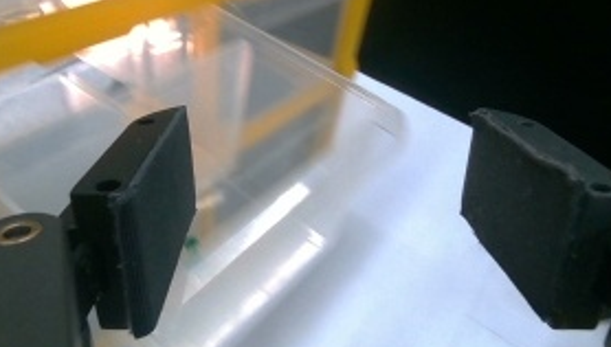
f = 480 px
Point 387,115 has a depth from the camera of 17.6 centimetres.
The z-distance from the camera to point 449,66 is 81.3 centimetres.
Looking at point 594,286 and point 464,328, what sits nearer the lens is point 594,286.
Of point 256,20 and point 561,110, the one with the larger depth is point 561,110.
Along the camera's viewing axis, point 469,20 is 76.0 centimetres out.
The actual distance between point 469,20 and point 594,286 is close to 75.3 centimetres.
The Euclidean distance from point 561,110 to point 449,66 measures 18.8 centimetres.
